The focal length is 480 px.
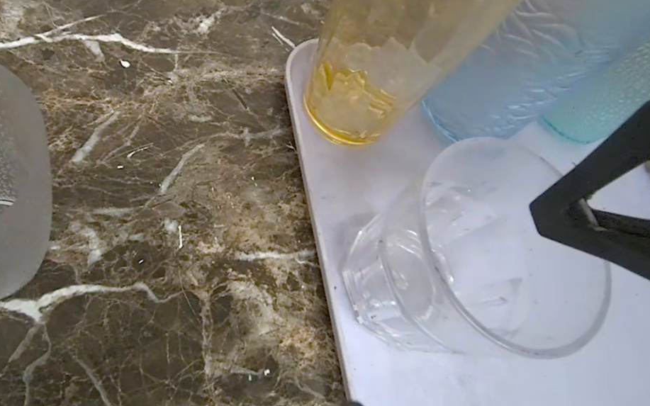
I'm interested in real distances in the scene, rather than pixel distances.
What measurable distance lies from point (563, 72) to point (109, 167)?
0.252 metres

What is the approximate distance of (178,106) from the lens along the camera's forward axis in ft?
0.953

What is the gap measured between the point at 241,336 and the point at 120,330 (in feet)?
0.203

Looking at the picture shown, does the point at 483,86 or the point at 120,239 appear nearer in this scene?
the point at 120,239

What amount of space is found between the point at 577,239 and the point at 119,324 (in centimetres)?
20.8

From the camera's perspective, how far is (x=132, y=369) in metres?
0.223

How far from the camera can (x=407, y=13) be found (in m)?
0.220

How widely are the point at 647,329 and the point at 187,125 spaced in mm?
301

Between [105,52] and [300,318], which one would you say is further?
[105,52]

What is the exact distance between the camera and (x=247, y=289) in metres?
0.261

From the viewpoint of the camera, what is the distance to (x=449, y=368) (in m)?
0.284

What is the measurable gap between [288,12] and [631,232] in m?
0.249

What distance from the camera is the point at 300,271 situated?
27.7 centimetres

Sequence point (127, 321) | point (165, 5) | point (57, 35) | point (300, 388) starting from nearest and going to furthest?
point (127, 321), point (300, 388), point (57, 35), point (165, 5)

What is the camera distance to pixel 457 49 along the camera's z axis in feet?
0.788

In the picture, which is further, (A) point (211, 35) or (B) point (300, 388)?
(A) point (211, 35)

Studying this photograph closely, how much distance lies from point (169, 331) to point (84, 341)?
4.2 centimetres

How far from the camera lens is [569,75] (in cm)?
28.5

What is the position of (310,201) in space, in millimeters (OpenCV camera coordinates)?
(-11, -1, 282)

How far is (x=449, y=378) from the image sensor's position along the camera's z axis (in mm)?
281

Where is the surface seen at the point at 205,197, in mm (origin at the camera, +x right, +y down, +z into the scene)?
(-71, -3, 273)

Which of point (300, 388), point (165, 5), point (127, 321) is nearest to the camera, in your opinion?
point (127, 321)

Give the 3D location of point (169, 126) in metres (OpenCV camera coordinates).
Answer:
(-0.098, -0.044, 0.282)
